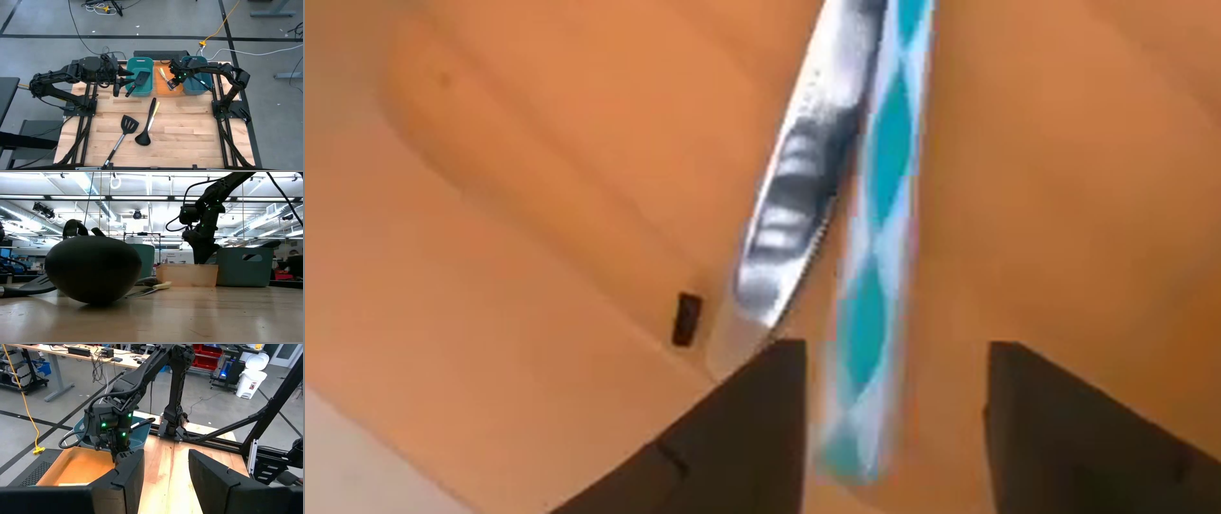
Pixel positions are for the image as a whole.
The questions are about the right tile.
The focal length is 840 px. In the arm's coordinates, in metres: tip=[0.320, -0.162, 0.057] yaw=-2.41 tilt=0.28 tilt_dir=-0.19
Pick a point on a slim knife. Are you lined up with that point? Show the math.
Slim knife: at (817, 150)
Going straight down, the gripper lands at: (936, 282)
Error right in the picture ≈ -0.025 m
Error up in the picture ≈ 0.026 m
Picture right, in the arm's axes = (cos(yaw), sin(yaw)) = (cos(-2.41), sin(-2.41)) = (-0.744, -0.668)
Picture up, in the arm's axes = (-sin(yaw), cos(yaw)) = (0.668, -0.744)
Move = error right × picture right + error up × picture up = -0.025 × (-0.744, -0.668) + 0.026 × (0.668, -0.744) = (0.036, -0.003) m
Target = tip + move = (0.320, -0.162) + (0.036, -0.003) = (0.356, -0.165) m
Length of the move = √(0.036² + (-0.003)²) = 0.036 m
Lined up (within 0.02 m)? 0.036 ≥ 0.02, so no
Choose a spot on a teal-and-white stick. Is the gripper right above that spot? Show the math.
Teal-and-white stick: at (887, 189)
Going straight down, the gripper lands at: (936, 282)
Error right in the picture ≈ -0.010 m
Error up in the picture ≈ 0.019 m
Picture right, in the arm's axes = (cos(yaw), sin(yaw)) = (cos(-2.41), sin(-2.41)) = (-0.744, -0.668)
Picture up, in the arm's axes = (-sin(yaw), cos(yaw)) = (0.668, -0.744)
Move = error right × picture right + error up × picture up = -0.010 × (-0.744, -0.668) + 0.019 × (0.668, -0.744) = (0.020, -0.007) m
Target = tip + move = (0.320, -0.162) + (0.020, -0.007) = (0.340, -0.169) m
Length of the move = √(0.020² + (-0.007)²) = 0.021 m
Lined up (within 0.02 m)? 0.021 ≥ 0.02, so no
